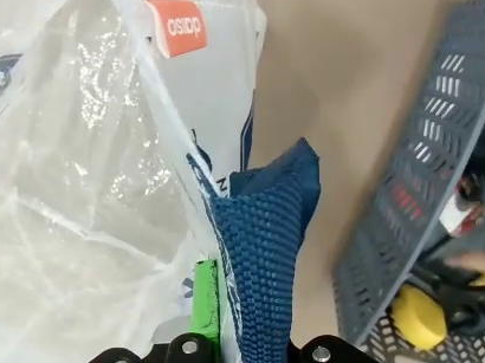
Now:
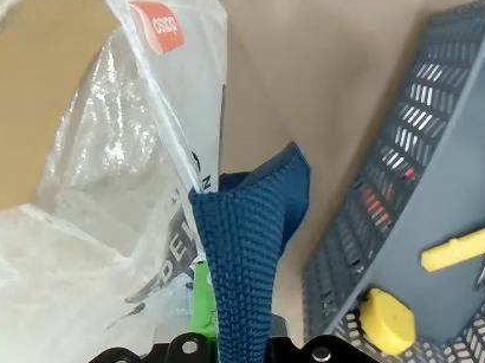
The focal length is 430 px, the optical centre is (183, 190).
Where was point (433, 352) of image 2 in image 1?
[464, 346]
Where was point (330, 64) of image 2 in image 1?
[355, 59]
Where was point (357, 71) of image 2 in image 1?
[382, 65]
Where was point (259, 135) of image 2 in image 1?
[287, 133]
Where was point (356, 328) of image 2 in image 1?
[388, 325]
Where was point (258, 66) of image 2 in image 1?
[283, 64]
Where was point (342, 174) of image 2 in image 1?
[371, 169]
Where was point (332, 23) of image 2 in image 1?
[355, 17]
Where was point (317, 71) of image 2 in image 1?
[342, 66]
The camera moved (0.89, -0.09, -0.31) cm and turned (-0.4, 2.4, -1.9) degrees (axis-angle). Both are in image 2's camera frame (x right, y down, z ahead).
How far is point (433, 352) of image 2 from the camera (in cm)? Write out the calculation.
In image 1: (464, 346)
Lens distortion: too large to triangulate
Depth ≈ 35.9 cm
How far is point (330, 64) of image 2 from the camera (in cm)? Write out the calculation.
In image 1: (355, 59)
Lens distortion: too large to triangulate
Depth ≈ 32.0 cm
